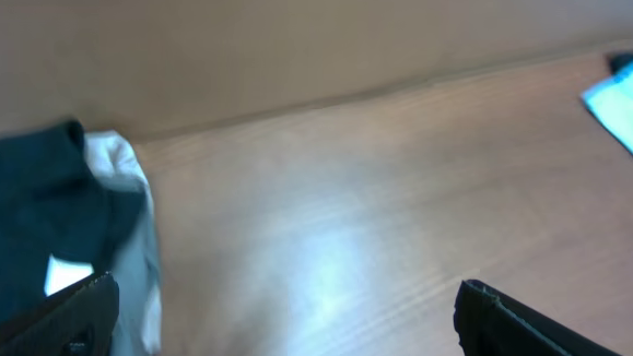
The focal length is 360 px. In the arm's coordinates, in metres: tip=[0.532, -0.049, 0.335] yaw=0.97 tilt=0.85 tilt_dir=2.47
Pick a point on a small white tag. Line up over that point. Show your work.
Small white tag: at (67, 273)
Spot straight below the gripper: (261, 308)
Gap right in the image ~ -0.143 m
Gap up in the image ~ 0.019 m
Image right, in the arm's axes = (cos(yaw), sin(yaw)) = (cos(0.97), sin(0.97)) = (0.565, 0.825)
Image up, in the arm's axes = (-sin(yaw), cos(yaw)) = (-0.825, 0.565)
Move = gap right * image right + gap up * image up = -0.143 * (0.565, 0.825) + 0.019 * (-0.825, 0.565) = (-0.096, -0.107) m
Goal = tip + move = (0.532, -0.049) + (-0.096, -0.107) = (0.436, -0.156) m
Distance to move = sqrt((-0.096)**2 + (-0.107)**2) = 0.144 m
Lined up before the move (within 0.02 m)? 0.144 >= 0.02, so no
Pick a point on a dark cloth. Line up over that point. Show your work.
Dark cloth: at (26, 205)
Spot straight below the gripper: (261, 308)
Gap right in the image ~ -0.186 m
Gap up in the image ~ 0.069 m
Image right, in the arm's axes = (cos(yaw), sin(yaw)) = (cos(0.97), sin(0.97)) = (0.565, 0.825)
Image up, in the arm's axes = (-sin(yaw), cos(yaw)) = (-0.825, 0.565)
Move = gap right * image right + gap up * image up = -0.186 * (0.565, 0.825) + 0.069 * (-0.825, 0.565) = (-0.162, -0.114) m
Goal = tip + move = (0.532, -0.049) + (-0.162, -0.114) = (0.370, -0.163) m
Distance to move = sqrt((-0.162)**2 + (-0.114)**2) = 0.198 m
Lined up before the move (within 0.02 m)? 0.198 >= 0.02, so no
